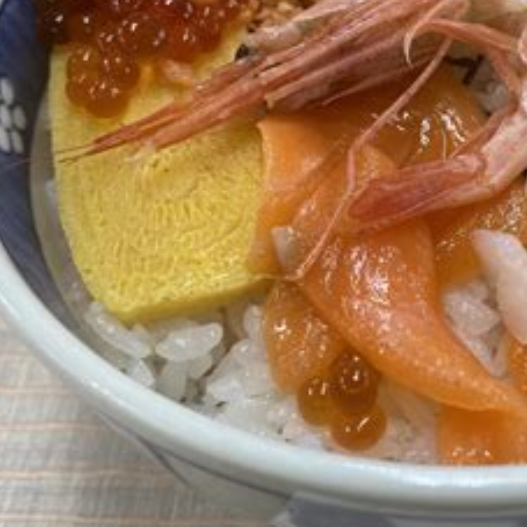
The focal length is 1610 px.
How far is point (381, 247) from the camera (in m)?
0.234
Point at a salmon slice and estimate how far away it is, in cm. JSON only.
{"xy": [384, 261], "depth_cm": 23.2}
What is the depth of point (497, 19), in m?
0.261
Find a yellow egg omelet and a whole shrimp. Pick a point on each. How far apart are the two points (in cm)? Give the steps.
Yellow egg omelet: at (156, 210), depth ≈ 24.7 cm
Whole shrimp: at (402, 49), depth ≈ 25.5 cm
Offset in the image plane ≈ 4.5 cm
Depth offset = 25.5 - 24.7 = 0.8 cm
Total distance = √(offset in the image plane² + depth offset²) = √(4.5² + 0.8²) = 4.6 cm
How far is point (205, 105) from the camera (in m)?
0.250
